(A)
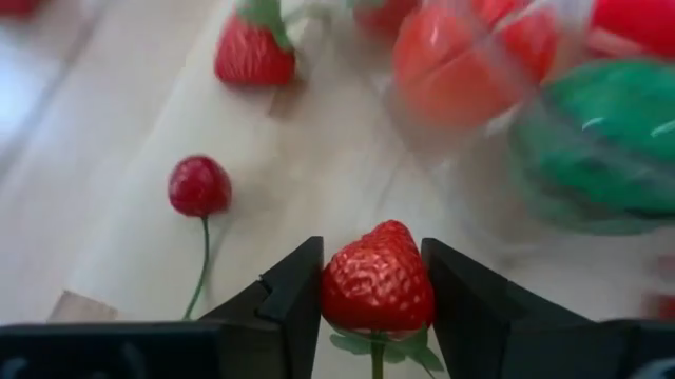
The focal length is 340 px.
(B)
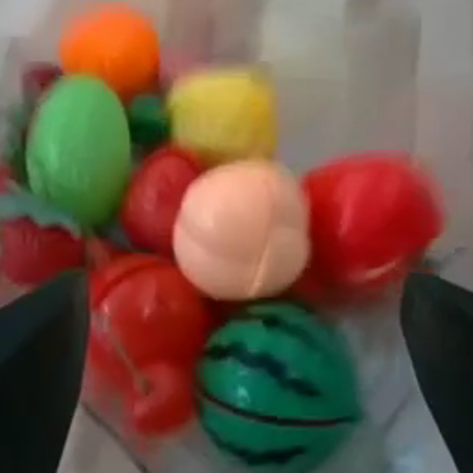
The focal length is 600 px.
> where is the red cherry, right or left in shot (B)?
Left.
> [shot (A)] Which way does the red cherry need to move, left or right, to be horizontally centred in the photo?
Right.
